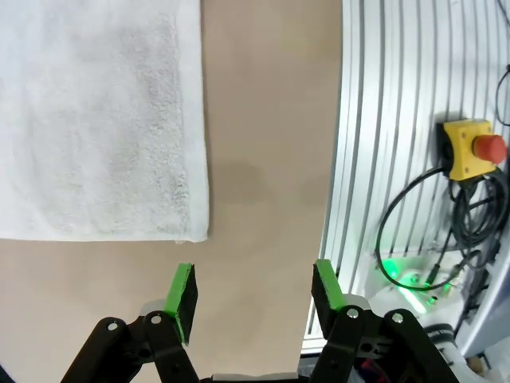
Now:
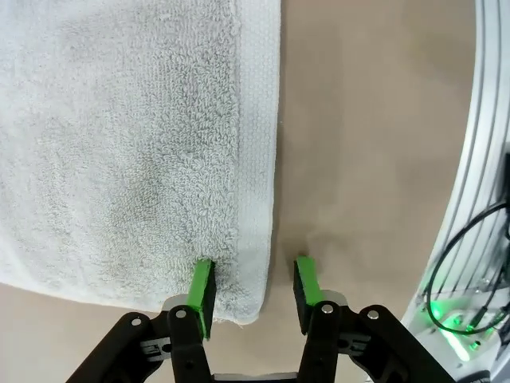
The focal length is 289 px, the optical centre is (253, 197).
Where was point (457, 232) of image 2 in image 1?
[397, 194]
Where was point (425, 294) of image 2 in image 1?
[375, 253]
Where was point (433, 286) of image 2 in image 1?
[380, 245]
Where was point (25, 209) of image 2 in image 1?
[51, 173]
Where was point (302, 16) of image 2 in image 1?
[212, 42]
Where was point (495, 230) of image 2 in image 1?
[438, 193]
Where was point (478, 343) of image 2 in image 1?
[435, 298]
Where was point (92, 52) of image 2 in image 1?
[98, 71]
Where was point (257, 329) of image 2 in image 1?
[208, 250]
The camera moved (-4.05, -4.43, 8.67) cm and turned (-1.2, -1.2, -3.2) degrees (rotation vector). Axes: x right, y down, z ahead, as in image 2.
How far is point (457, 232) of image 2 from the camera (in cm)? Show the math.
Match in image 1: (397, 194)
Lens distortion: too large to triangulate
Depth by eye ≈ 30.8 cm
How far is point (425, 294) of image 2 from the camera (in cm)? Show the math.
Match in image 1: (375, 253)
Lens distortion: too large to triangulate
Depth by eye ≈ 34.1 cm
